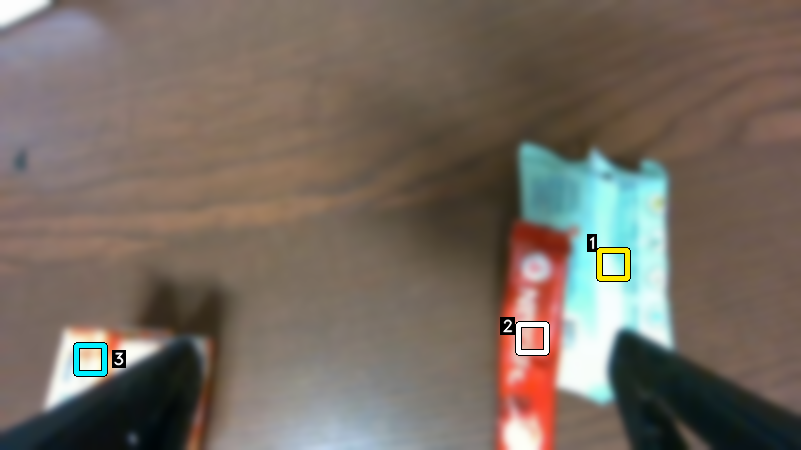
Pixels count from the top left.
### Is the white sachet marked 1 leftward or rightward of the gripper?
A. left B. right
B.

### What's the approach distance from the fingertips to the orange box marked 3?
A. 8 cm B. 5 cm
A.

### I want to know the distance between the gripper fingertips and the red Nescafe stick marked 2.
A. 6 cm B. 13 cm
B.

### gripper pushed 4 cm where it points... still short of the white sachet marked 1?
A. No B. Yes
B.

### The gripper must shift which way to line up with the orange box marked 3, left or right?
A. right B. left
B.

